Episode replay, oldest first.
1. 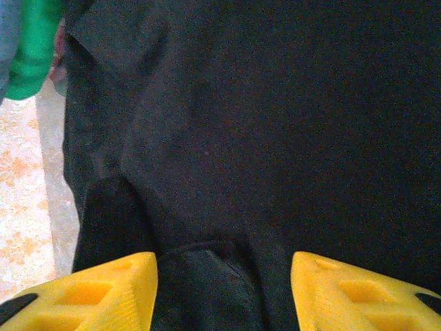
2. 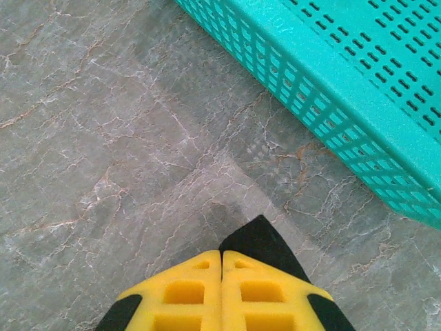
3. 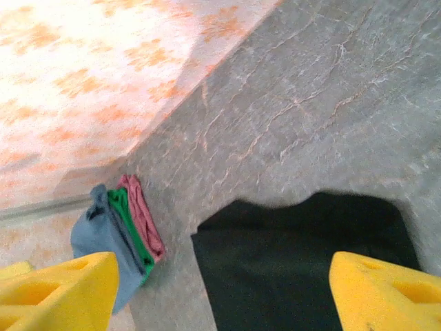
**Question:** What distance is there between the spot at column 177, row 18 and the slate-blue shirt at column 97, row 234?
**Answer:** About 46.1 cm.

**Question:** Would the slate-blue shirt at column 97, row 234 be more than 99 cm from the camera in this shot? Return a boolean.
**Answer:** False

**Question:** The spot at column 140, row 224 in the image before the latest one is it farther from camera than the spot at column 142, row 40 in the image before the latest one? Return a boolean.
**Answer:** False

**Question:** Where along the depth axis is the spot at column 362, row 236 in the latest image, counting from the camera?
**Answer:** About 25.6 cm.

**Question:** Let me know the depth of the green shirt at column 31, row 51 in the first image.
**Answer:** About 19.5 cm.

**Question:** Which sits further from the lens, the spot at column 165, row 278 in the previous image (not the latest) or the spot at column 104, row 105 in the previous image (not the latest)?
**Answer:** The spot at column 104, row 105 in the previous image (not the latest).

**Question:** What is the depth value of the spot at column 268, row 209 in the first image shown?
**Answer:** About 12.0 cm.

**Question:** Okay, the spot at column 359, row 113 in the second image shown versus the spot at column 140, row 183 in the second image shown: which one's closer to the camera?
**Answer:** The spot at column 359, row 113 in the second image shown.

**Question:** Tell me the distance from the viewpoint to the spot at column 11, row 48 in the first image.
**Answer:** About 17.4 cm.

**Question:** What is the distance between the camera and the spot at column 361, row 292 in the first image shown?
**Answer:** About 7.1 cm.

